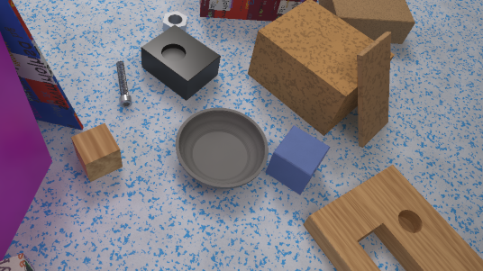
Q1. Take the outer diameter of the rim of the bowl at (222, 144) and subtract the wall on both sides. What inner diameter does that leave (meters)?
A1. roughly 0.08 metres

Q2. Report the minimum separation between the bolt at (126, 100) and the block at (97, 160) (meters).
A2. roughly 0.04 metres

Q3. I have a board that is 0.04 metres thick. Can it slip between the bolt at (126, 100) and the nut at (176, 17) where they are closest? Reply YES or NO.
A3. YES

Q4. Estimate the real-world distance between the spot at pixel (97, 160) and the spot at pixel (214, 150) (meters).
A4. roughly 0.10 metres

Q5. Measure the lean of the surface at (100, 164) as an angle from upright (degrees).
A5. roughly 0°

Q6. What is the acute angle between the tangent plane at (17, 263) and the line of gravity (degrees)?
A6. roughly 90°

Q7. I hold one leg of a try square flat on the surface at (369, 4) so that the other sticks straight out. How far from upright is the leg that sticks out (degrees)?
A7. roughly 0°

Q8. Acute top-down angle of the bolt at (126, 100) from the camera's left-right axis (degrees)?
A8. roughly 74°

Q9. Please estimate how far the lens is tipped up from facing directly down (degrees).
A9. roughly 35°

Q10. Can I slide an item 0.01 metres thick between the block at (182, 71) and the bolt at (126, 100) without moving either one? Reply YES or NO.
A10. YES

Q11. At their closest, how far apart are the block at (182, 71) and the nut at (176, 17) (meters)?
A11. roughly 0.01 metres

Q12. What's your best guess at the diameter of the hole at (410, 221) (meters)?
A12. roughly 0.02 metres

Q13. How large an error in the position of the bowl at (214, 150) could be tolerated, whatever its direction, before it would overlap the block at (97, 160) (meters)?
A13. roughly 0.05 metres

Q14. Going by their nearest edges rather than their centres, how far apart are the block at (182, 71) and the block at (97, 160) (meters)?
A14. roughly 0.09 metres

